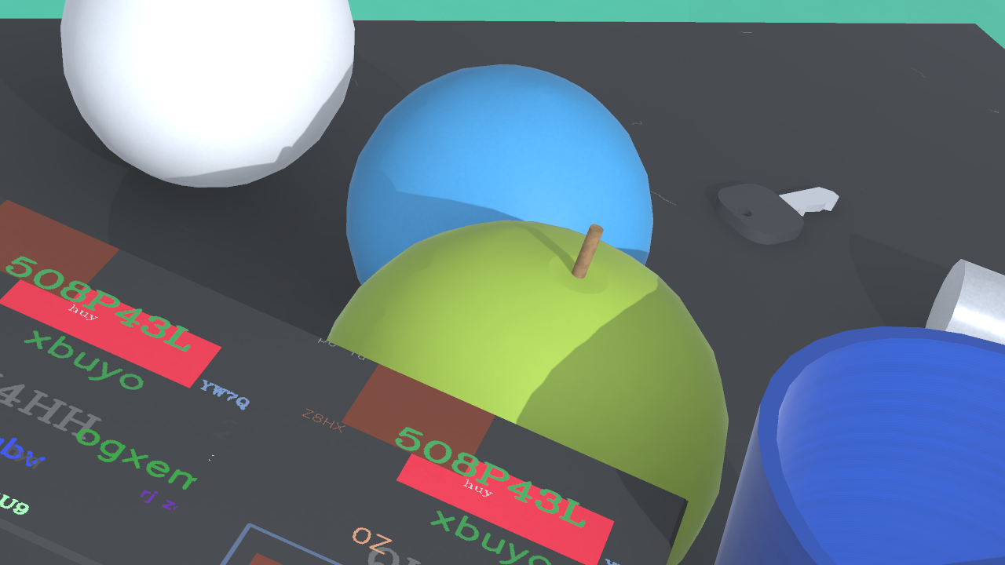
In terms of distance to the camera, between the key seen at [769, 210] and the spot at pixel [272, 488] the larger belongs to the key seen at [769, 210].
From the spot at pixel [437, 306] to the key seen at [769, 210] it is 20.9 cm.
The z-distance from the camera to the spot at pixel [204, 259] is 44.5 cm.
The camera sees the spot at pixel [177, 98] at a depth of 42.6 cm.
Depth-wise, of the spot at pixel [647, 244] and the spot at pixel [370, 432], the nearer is the spot at pixel [370, 432].
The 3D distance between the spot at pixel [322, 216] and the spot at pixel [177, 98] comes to 5.9 cm.
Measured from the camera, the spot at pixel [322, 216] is 47.3 cm away.
